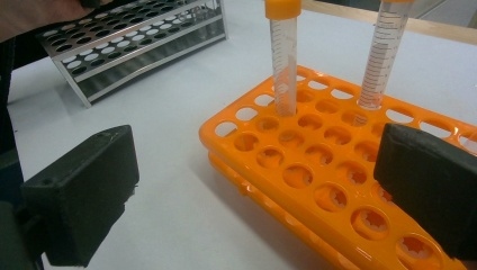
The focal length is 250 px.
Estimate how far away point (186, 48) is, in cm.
37.3
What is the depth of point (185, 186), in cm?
21.5
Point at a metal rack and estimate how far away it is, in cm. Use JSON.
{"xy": [150, 41], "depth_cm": 34.6}
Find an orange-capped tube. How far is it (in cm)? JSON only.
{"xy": [288, 11], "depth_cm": 13.8}
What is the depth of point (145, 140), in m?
0.263
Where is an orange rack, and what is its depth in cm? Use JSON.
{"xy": [297, 160], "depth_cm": 15.8}
